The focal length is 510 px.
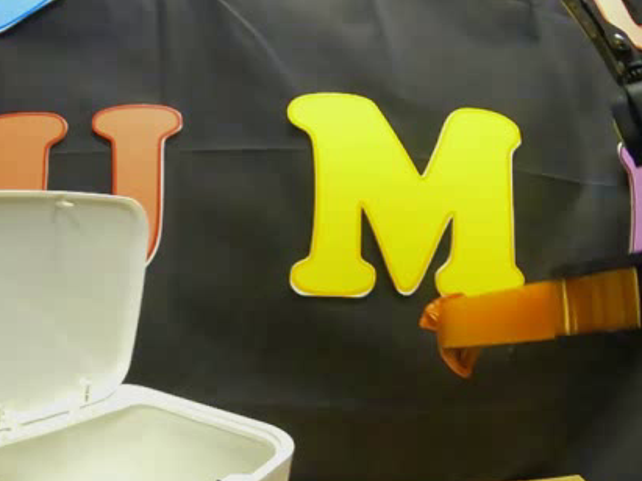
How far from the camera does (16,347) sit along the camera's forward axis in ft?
0.96

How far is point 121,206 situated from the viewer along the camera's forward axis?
0.38 meters

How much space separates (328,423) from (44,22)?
0.81m

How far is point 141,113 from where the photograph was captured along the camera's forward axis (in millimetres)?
638

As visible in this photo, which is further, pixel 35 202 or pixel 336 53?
pixel 336 53

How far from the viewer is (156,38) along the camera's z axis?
65.8 cm

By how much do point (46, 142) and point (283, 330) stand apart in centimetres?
44.3

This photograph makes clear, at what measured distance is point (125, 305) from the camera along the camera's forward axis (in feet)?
1.31

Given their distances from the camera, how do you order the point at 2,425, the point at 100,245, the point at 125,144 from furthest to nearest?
the point at 125,144 > the point at 100,245 > the point at 2,425

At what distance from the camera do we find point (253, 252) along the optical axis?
0.66 meters

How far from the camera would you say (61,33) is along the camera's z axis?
0.64 metres

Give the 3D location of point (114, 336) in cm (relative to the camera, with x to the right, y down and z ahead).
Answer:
(-17.4, 9.3, 39.0)

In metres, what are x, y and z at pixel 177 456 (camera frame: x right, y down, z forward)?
(-0.110, 0.206, 0.370)

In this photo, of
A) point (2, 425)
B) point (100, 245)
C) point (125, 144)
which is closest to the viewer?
point (2, 425)

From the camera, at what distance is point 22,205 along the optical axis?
28.9 cm

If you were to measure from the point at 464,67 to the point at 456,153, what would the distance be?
0.16 meters

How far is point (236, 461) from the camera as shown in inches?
13.60

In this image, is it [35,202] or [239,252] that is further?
[239,252]

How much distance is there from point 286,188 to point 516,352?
432 mm

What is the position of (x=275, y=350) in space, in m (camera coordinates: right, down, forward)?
(-0.058, 0.166, 0.660)

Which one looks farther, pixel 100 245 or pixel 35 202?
pixel 100 245

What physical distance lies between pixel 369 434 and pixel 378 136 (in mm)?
470

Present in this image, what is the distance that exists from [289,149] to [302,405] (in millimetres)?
393
